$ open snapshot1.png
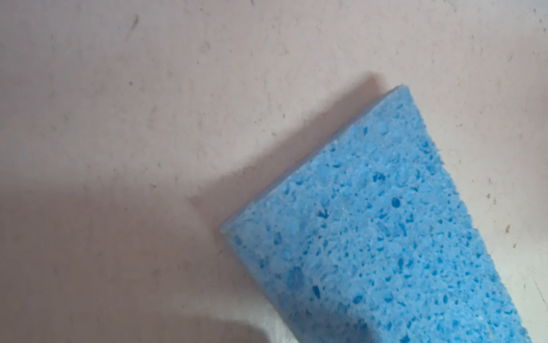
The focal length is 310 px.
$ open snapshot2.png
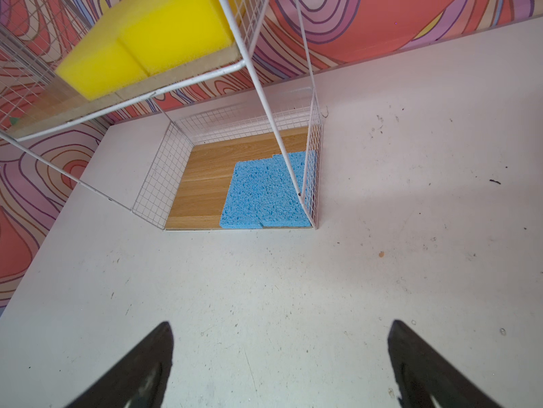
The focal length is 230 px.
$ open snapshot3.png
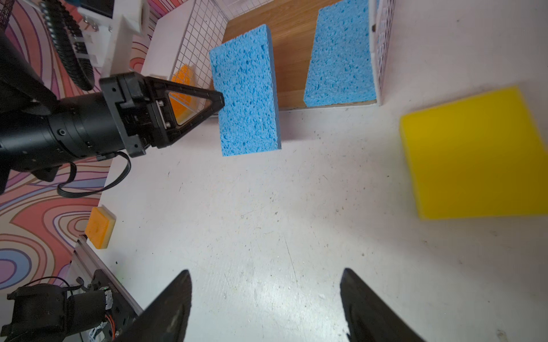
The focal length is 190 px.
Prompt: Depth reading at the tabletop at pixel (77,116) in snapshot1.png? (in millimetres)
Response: 89

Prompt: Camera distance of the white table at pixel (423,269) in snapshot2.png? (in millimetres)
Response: 270

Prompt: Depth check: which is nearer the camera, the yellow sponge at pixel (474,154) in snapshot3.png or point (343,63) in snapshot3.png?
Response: yellow sponge at pixel (474,154) in snapshot3.png

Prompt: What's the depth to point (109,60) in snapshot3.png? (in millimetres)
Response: 173

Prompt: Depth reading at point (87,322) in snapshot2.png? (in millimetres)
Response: 424

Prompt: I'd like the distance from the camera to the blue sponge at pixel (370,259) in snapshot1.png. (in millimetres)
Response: 95

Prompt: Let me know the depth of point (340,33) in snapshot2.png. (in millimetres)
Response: 466

